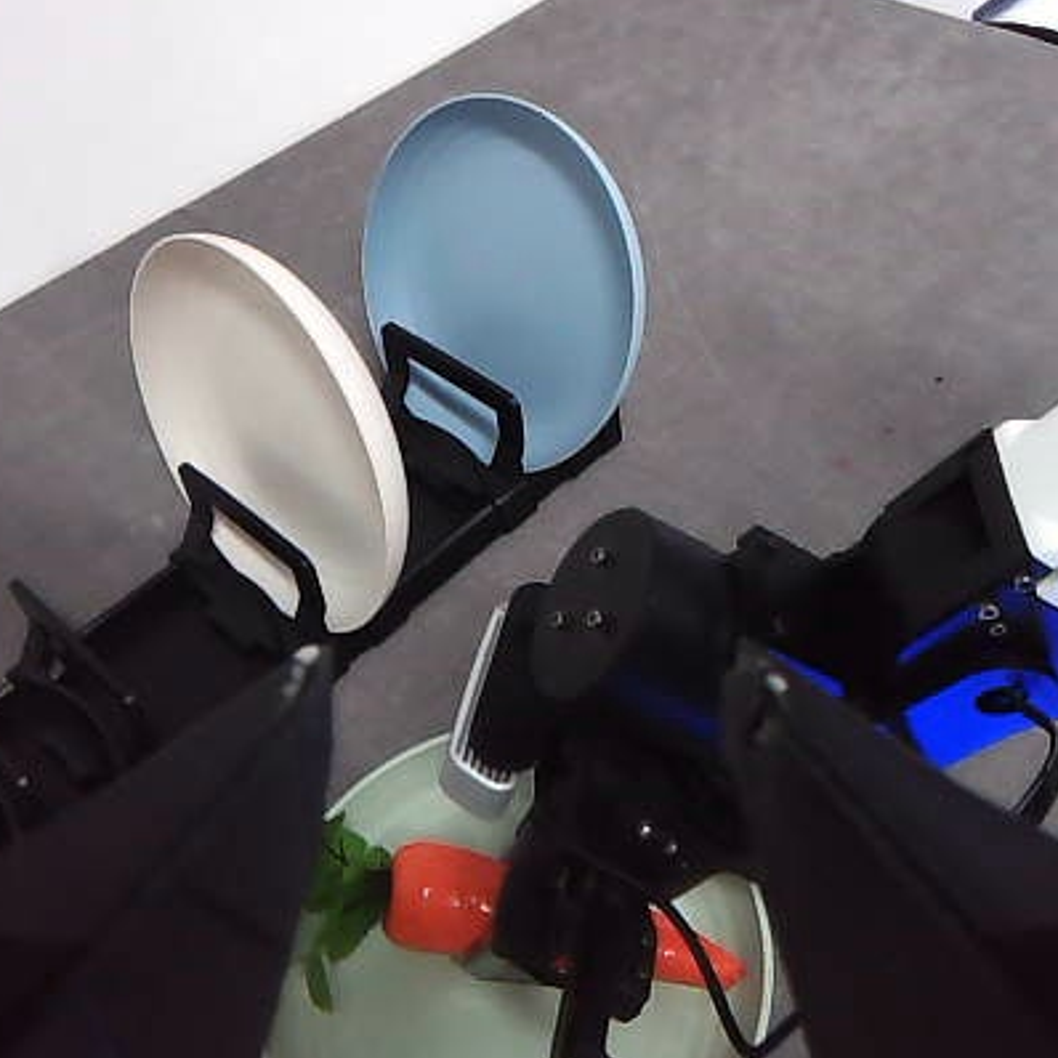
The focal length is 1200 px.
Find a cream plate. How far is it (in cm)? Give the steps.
Location: (275, 426)
Endpoints: (176, 235), (369, 620)
Span in pixels = sqrt((369 - 176)**2 + (620 - 235)**2) = 431 px
True span ~ 19.5 cm
Distance from the camera = focal length * true span / span in pixels = 1200 * 19.5 / 431 = 54.3 cm
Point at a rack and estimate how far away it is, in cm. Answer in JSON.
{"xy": [62, 695], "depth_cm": 57.5}
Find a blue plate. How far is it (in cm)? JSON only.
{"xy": [509, 269], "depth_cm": 65.1}
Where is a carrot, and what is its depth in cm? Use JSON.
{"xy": [450, 897], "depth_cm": 47.7}
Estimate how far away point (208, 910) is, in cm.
9.1
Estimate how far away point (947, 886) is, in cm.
8.2
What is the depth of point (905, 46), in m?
0.966
